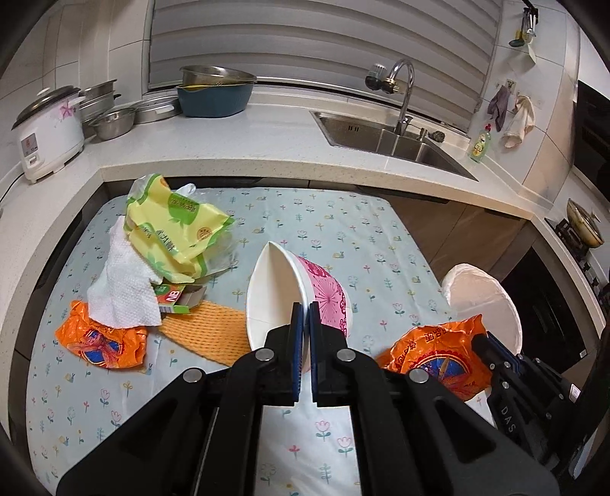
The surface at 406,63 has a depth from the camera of 57.2 cm.
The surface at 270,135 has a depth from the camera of 54.3 cm.
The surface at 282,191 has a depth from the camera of 48.4 cm.
